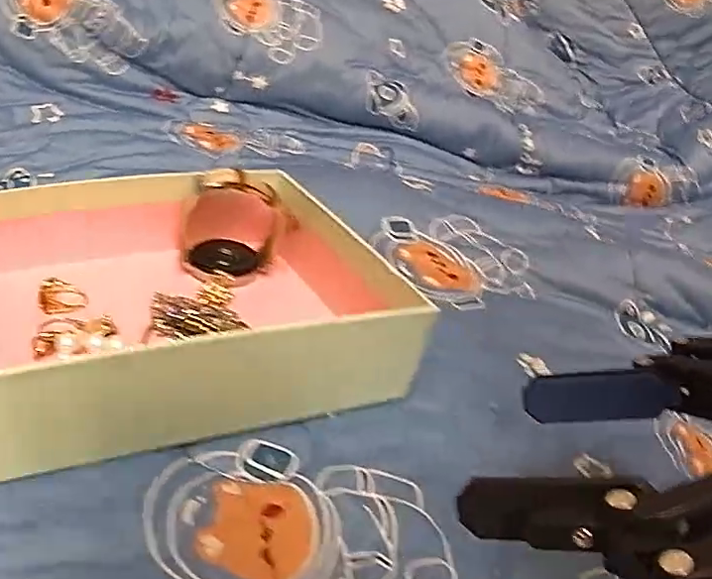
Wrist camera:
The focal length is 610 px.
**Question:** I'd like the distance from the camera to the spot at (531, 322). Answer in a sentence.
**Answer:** The spot at (531, 322) appears at a camera distance of 35.2 cm.

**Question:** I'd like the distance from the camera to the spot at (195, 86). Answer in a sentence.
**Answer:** The spot at (195, 86) appears at a camera distance of 52.0 cm.

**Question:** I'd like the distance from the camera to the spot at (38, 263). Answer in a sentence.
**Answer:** The spot at (38, 263) appears at a camera distance of 29.2 cm.

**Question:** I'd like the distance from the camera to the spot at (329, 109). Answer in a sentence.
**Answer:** The spot at (329, 109) appears at a camera distance of 56.3 cm.

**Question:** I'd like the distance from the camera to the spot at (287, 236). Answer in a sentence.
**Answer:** The spot at (287, 236) appears at a camera distance of 34.7 cm.

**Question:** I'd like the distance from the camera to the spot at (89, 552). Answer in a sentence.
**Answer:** The spot at (89, 552) appears at a camera distance of 16.0 cm.

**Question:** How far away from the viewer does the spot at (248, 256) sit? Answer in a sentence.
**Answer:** The spot at (248, 256) sits 33.5 cm from the camera.

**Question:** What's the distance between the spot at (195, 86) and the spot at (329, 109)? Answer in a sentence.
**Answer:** Measured point to point, the spot at (195, 86) and the spot at (329, 109) are 12.4 cm apart.

